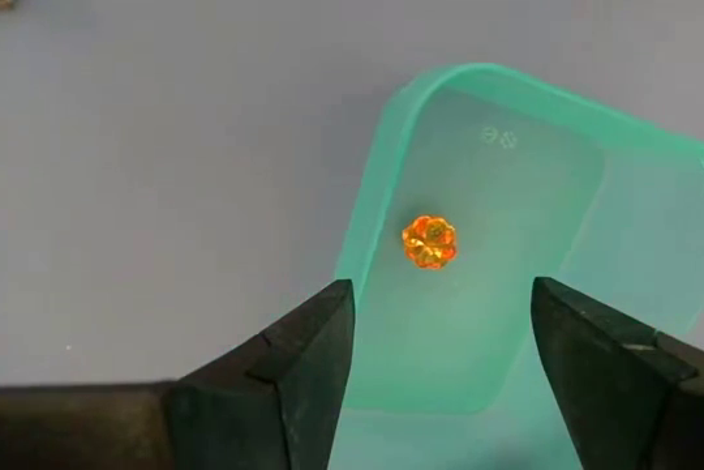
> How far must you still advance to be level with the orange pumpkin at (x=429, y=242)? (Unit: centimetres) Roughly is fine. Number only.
7
